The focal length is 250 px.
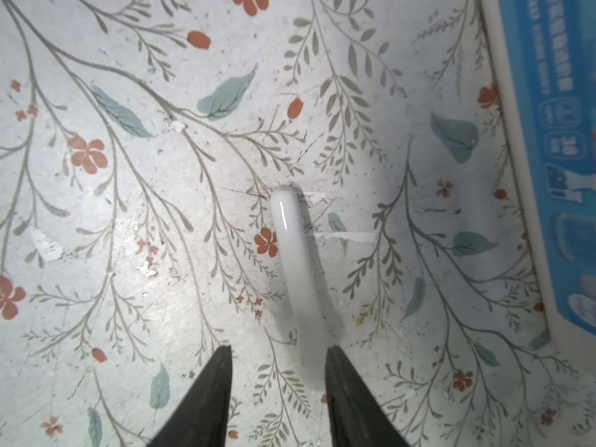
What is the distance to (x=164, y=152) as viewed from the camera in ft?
0.357

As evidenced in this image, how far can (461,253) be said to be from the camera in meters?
0.157

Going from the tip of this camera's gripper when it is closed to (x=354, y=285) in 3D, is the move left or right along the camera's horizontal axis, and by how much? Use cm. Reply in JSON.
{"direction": "right", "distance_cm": 3.9}

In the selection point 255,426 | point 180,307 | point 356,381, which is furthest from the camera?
point 255,426

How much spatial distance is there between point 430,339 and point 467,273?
45 millimetres

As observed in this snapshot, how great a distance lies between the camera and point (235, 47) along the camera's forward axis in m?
0.107

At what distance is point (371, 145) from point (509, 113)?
0.074 meters

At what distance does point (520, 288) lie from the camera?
0.174m

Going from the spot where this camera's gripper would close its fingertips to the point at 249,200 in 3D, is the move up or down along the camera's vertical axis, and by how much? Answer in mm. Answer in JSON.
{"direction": "up", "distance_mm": 59}

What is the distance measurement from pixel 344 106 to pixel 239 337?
0.410 feet

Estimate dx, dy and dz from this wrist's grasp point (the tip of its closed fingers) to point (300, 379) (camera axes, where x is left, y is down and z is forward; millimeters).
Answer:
(-9, 38, 55)

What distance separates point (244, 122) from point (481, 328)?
7.43 inches

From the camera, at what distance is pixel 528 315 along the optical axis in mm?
180

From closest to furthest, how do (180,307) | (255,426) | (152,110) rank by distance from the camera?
(152,110) → (180,307) → (255,426)

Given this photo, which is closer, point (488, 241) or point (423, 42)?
point (423, 42)

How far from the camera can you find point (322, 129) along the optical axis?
0.404ft

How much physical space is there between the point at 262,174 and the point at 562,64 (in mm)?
127

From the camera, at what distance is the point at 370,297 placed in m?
0.149

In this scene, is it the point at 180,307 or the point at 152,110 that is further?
the point at 180,307

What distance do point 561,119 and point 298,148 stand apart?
0.111m

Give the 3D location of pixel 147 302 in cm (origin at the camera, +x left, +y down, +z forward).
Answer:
(7.5, 3.7, 12.1)

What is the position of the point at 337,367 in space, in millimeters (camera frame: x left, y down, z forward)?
(-12, 44, 84)

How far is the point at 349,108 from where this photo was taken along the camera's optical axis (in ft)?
0.407

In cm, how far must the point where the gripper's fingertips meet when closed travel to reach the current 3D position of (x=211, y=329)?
5.3

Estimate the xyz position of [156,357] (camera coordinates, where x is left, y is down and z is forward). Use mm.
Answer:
(74, 66, 128)

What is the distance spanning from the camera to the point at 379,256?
145 mm

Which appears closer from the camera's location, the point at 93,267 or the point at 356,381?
the point at 356,381
